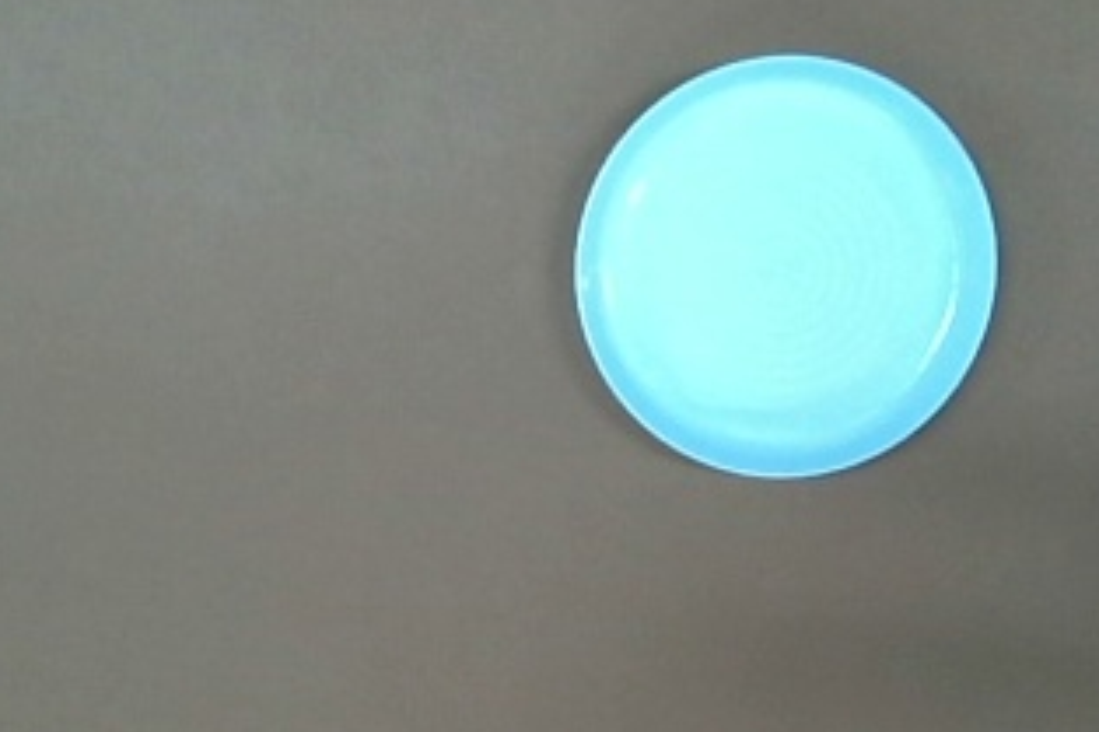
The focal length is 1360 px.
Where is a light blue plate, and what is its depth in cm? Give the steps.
Position in the image: (785, 232)
Edge pixels: (575, 266), (995, 266)
Apparent size = 995 − 575 = 420 px
True size ≈ 18.6 cm
Depth = focal length × true size ÷ apparent size = 1360 × 18.6 ÷ 420 = 60.2 cm
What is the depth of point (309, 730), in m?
0.67
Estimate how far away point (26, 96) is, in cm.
62.8
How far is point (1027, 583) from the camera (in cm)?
63.8
